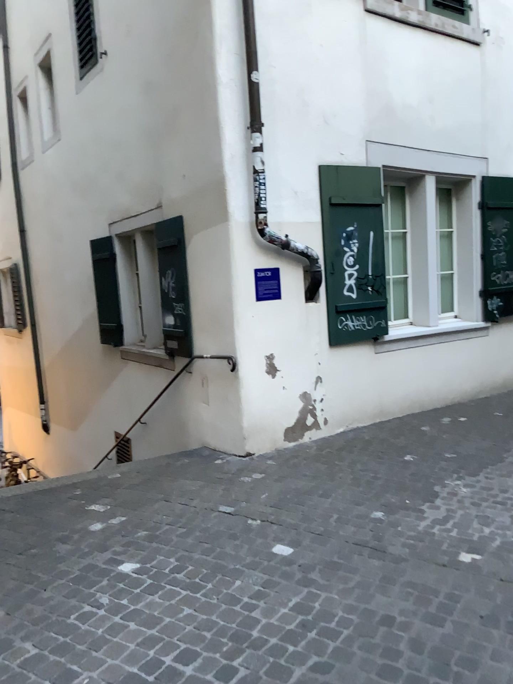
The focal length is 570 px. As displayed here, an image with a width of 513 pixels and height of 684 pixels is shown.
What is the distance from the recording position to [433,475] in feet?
13.6

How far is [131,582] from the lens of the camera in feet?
9.21

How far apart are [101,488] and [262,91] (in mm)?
3430

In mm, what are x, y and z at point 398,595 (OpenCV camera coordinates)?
(652, 1193, 2598)

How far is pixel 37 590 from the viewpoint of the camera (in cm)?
278

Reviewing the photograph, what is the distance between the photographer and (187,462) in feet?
15.7

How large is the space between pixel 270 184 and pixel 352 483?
2.50m

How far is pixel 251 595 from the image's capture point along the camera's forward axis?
8.66ft

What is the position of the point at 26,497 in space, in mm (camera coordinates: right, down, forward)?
(-1705, 1212, 4242)

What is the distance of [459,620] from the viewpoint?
7.90ft

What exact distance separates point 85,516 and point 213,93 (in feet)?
11.1

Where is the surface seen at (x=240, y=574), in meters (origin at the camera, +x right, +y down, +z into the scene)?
(-0.07, 1.20, 2.84)

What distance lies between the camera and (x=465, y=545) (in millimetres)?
3059

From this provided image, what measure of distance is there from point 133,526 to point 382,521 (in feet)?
4.96

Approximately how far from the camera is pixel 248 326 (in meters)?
4.82

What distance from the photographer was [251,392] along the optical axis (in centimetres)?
484

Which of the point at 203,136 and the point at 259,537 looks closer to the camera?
the point at 259,537

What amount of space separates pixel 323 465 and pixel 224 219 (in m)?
2.17

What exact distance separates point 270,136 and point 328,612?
365 centimetres
